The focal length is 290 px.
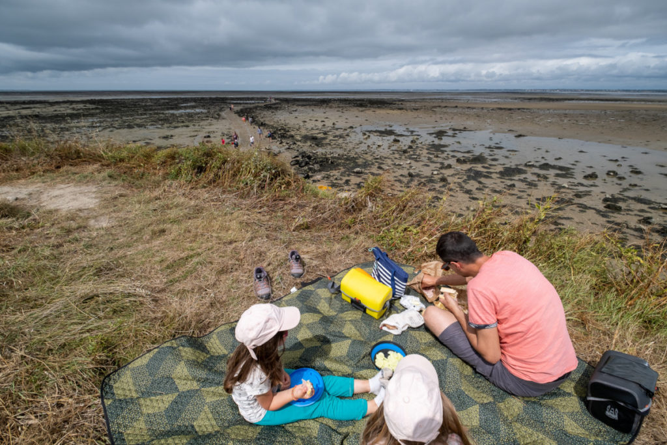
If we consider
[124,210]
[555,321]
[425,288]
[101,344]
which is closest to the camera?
[555,321]

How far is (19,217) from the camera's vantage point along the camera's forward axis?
17.8ft

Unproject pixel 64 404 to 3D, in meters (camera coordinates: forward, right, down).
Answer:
(2.52, -2.33, 1.58)

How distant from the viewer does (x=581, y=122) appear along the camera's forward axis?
2397 centimetres

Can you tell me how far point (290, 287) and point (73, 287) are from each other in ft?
8.94

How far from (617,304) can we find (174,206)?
7.92m

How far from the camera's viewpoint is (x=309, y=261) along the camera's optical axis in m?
4.83

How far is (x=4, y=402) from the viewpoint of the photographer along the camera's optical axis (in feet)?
7.84

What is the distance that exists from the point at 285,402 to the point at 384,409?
1.23 m

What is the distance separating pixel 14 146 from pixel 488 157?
694 inches

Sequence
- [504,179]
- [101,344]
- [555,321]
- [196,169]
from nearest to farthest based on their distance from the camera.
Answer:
1. [555,321]
2. [101,344]
3. [196,169]
4. [504,179]

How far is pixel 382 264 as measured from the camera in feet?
12.9

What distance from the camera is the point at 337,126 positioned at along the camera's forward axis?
24.0 m

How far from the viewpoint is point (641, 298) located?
3.91m

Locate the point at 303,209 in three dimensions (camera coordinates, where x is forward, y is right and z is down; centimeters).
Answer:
(661, -69, -30)

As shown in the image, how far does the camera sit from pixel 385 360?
3008mm

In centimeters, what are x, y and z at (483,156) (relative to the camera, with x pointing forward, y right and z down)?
(1395, 720, -316)

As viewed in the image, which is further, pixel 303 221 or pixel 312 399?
pixel 303 221

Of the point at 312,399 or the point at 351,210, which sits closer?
the point at 312,399

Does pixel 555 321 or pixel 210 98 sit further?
pixel 210 98

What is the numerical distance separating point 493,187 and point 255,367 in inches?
410

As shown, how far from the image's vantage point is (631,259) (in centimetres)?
458

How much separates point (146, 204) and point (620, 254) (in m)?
10.2
